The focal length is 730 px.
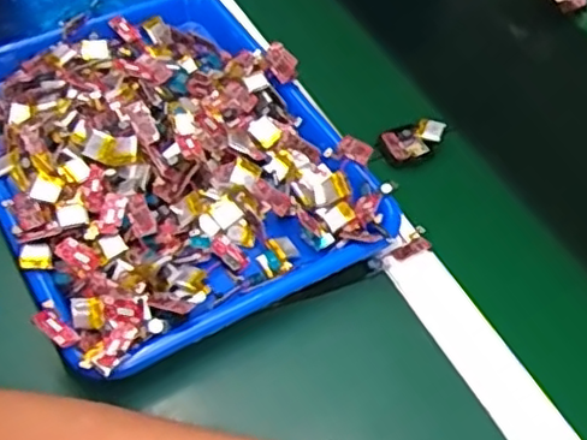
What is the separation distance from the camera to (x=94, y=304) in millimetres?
460

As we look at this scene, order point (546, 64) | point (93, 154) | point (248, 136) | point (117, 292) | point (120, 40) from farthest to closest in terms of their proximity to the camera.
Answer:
point (546, 64)
point (120, 40)
point (248, 136)
point (93, 154)
point (117, 292)

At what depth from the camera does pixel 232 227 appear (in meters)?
0.529

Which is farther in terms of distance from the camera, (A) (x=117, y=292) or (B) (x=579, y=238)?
(B) (x=579, y=238)

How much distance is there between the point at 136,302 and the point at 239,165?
0.139m

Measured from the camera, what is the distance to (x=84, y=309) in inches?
18.16

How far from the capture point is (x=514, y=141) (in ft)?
4.486

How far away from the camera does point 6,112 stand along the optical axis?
0.575 meters

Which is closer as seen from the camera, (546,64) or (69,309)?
(69,309)

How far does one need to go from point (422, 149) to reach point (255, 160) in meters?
0.147

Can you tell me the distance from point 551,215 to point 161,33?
36.40 inches

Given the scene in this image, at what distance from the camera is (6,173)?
0.529 metres

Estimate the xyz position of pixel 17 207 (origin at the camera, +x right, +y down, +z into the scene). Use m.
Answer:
(-0.187, -0.008, 0.508)

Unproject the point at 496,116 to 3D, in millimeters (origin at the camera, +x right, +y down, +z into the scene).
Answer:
(384, -197, 1384)

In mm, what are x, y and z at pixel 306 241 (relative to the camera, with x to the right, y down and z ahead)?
(9, 15, 534)

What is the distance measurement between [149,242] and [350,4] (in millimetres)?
909

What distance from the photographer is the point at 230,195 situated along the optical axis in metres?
0.531

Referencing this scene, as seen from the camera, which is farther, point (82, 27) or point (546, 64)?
point (546, 64)

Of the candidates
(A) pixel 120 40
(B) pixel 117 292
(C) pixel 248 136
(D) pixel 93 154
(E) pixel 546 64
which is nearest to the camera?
(B) pixel 117 292

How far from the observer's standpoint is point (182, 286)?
1.648ft

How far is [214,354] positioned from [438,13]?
40.54 inches

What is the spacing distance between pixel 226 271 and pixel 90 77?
20.9 centimetres

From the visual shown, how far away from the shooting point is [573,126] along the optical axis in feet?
4.258
